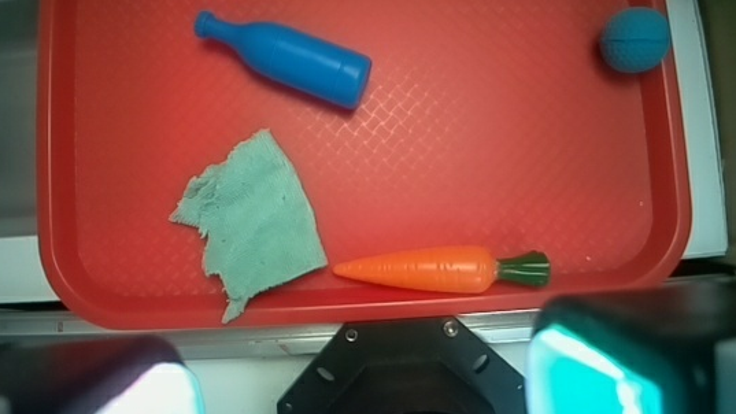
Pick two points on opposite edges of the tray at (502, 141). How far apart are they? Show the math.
Real size ≈ 41.7 cm
Edges: (39, 102), (676, 85)
Apparent size = sqrt((676 - 39)^2 + (102 - 85)^2) = 637 px
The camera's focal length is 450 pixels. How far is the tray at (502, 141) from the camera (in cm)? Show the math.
Depth = focal length * real size / apparent size = 450 * 41.7 / 637 = 29.5 cm
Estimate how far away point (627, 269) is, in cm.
28.8
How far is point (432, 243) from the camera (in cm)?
29.2
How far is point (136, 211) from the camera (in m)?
0.293
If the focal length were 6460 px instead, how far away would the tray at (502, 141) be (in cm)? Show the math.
Depth = focal length * real size / apparent size = 6460 * 41.7 / 637 = 422.9 cm
